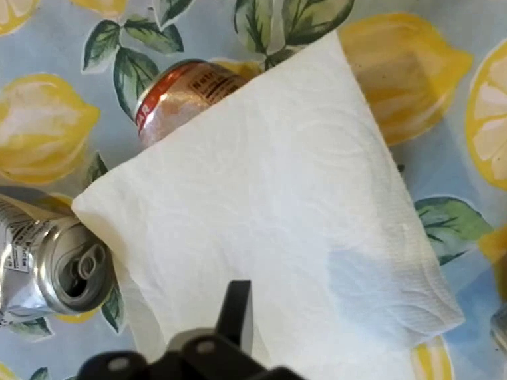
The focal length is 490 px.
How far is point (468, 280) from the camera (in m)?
0.261
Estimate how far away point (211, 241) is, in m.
0.252
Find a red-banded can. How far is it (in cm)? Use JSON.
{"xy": [195, 83], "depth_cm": 23.2}
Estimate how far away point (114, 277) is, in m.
0.306
